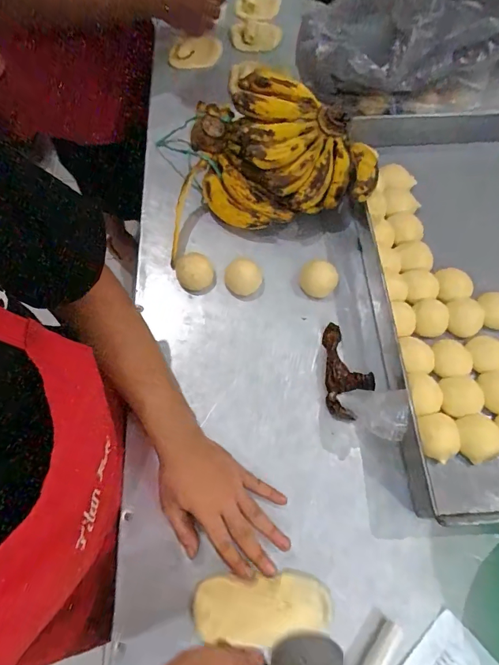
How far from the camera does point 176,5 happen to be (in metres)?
0.74

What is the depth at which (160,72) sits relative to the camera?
770 mm

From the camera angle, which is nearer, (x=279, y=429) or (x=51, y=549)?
(x=51, y=549)

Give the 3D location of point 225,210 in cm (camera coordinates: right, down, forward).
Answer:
(-3.7, -19.1, 61.4)

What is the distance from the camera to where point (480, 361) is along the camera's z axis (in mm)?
559

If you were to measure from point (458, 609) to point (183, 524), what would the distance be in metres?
0.32

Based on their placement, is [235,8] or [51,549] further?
[235,8]

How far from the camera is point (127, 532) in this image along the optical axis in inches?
18.78

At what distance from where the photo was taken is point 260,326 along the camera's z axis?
1.918ft

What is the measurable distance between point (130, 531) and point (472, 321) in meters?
0.53

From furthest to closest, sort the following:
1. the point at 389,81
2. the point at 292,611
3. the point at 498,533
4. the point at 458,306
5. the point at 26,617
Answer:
the point at 389,81 > the point at 458,306 > the point at 498,533 > the point at 292,611 > the point at 26,617

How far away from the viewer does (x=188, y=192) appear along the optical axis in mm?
628

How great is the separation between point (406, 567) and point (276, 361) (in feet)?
0.94

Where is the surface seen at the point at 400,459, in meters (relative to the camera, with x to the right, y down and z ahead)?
(0.188, 0.158, 0.516)

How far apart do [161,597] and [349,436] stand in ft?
0.94

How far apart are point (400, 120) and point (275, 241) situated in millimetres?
301

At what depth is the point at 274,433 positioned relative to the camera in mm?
534

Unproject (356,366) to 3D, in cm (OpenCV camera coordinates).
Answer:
(14.4, 4.5, 55.2)

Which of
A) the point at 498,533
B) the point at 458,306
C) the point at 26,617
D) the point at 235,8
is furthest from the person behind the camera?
the point at 235,8

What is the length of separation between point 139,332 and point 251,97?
0.36 meters

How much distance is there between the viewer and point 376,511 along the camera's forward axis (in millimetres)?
505

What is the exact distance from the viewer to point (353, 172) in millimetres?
573

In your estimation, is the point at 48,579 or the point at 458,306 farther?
the point at 458,306
